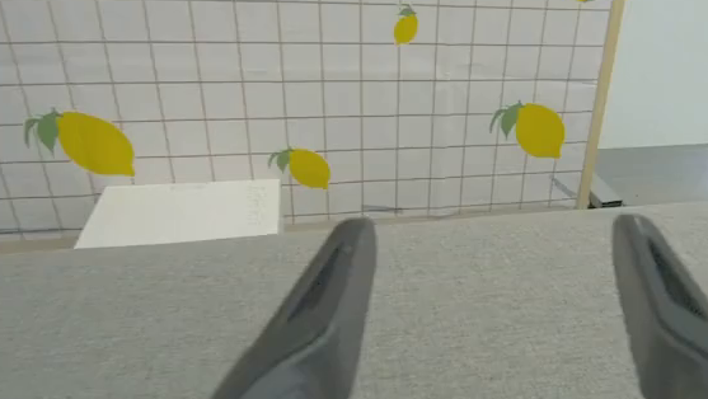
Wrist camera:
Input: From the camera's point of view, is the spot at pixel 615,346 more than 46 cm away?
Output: no
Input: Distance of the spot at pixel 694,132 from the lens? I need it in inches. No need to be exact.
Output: 44 in
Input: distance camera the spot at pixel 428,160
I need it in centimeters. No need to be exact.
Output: 89 cm
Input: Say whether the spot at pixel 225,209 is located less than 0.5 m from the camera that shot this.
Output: no
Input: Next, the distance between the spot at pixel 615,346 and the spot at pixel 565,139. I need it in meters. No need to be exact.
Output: 0.67 m
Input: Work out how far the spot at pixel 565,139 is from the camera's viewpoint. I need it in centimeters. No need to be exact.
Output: 89 cm
